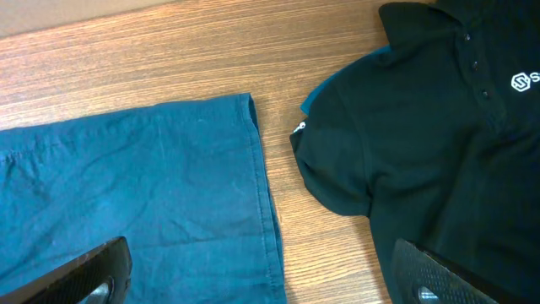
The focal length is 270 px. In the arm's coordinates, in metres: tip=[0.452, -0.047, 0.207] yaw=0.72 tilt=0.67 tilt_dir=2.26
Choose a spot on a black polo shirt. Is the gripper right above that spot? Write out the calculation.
Black polo shirt: at (439, 144)
Spot straight below the gripper: (262, 228)
Offset right in the picture ≈ 0.197 m
Offset up in the picture ≈ 0.092 m
Picture right, in the arm's axes = (cos(yaw), sin(yaw)) = (cos(0.72), sin(0.72)) = (0.752, 0.659)
Picture up, in the arm's axes = (-sin(yaw), cos(yaw)) = (-0.659, 0.752)
Move = offset right × picture right + offset up × picture up = 0.197 × (0.752, 0.659) + 0.092 × (-0.659, 0.752) = (0.088, 0.199) m
New position = tip + move = (0.452, -0.047) + (0.088, 0.199) = (0.540, 0.152) m
Distance to move = √(0.088² + 0.199²) = 0.218 m
Lined up (within 0.02 m)? 0.218 ≥ 0.02, so no
